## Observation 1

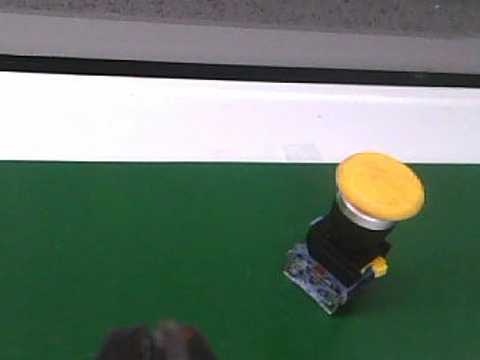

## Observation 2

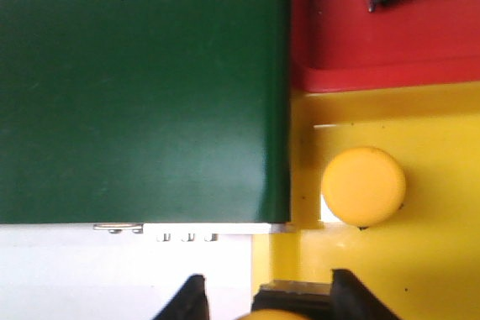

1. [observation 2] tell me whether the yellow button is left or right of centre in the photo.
Right
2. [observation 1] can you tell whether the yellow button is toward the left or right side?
Right
